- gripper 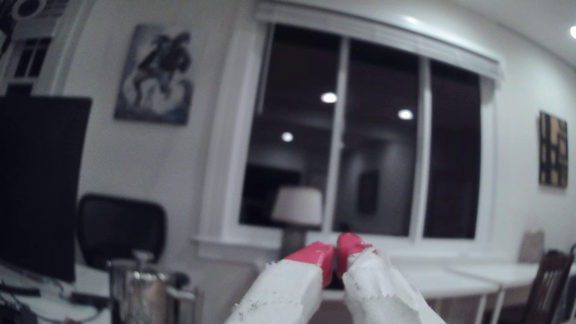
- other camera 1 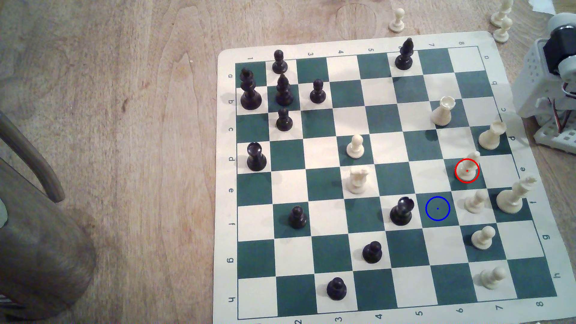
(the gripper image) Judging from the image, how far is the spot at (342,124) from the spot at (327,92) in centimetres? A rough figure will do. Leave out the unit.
15

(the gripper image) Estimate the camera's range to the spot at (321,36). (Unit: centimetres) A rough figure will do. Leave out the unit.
155

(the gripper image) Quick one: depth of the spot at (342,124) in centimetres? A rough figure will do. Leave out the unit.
153

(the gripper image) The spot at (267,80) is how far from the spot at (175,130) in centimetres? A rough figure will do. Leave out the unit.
43

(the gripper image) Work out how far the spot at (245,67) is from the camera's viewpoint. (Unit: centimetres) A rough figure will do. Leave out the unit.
144

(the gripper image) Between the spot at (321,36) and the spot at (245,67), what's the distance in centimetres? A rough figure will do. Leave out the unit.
37

